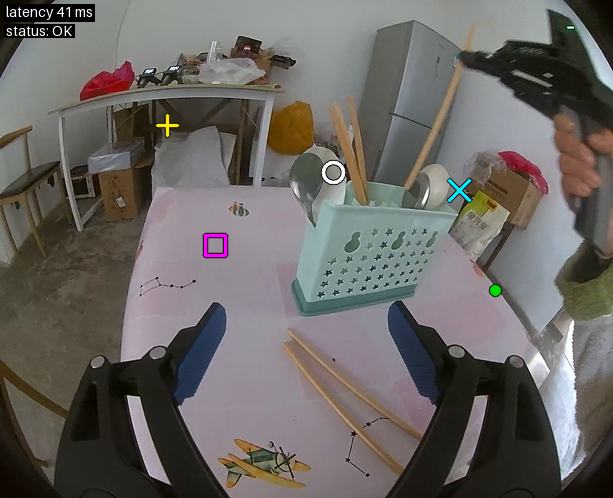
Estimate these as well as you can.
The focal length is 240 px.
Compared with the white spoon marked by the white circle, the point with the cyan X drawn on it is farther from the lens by 1.428 m.
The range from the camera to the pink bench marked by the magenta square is 0.333 m.
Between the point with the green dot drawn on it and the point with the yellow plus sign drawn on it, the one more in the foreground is the point with the green dot drawn on it.
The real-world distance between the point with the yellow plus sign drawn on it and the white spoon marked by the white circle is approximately 2.000 m.
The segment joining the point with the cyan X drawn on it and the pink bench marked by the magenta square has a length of 1.999 m.
